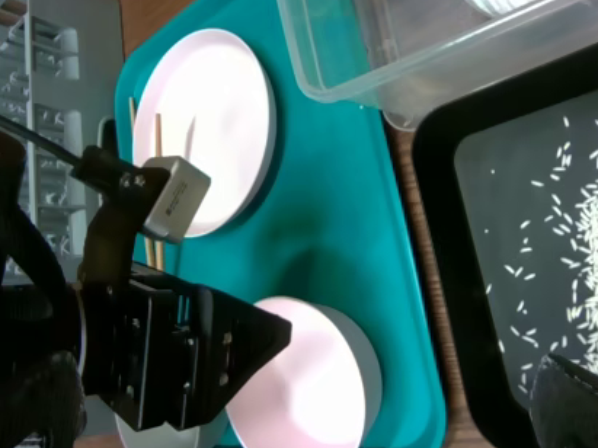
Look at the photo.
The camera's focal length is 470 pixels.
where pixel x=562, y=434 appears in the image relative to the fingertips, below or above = Below
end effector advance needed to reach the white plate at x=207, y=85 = 37.1 centimeters
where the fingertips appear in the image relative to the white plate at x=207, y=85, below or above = Below
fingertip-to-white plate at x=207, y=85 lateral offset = Left by 9.3 centimeters
